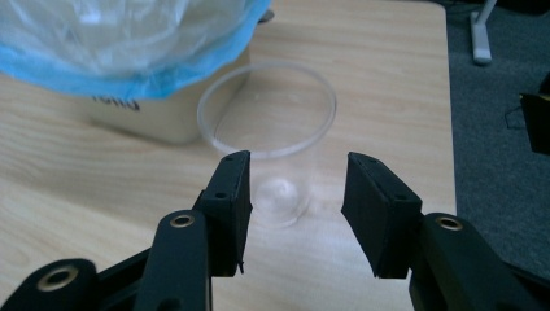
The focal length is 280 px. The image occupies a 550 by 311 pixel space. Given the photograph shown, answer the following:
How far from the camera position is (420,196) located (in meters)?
0.209

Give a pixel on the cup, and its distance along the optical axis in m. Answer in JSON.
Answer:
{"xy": [270, 130], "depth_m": 0.260}

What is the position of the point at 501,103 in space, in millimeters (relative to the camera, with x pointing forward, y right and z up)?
(1168, 953, 223)

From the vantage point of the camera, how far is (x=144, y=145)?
0.259 metres

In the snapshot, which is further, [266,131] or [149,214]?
[266,131]

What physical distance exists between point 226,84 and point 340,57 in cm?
14.2

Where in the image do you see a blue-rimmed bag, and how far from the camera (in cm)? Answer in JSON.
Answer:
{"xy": [130, 44], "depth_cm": 15.2}

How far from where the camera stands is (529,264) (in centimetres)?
76.8

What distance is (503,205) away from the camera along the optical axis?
2.890ft

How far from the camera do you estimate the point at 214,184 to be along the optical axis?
81 mm

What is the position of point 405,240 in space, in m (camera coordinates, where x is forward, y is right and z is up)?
(0.074, 0.035, -0.022)

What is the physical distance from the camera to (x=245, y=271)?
0.605 feet

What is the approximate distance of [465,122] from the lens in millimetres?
1117

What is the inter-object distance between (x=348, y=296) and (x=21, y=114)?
368 mm

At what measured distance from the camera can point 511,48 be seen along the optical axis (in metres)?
1.397

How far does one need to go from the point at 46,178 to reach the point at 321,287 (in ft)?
0.808

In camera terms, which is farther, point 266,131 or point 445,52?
point 445,52

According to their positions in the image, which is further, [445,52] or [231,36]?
[445,52]

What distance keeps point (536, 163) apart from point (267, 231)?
47.06 inches
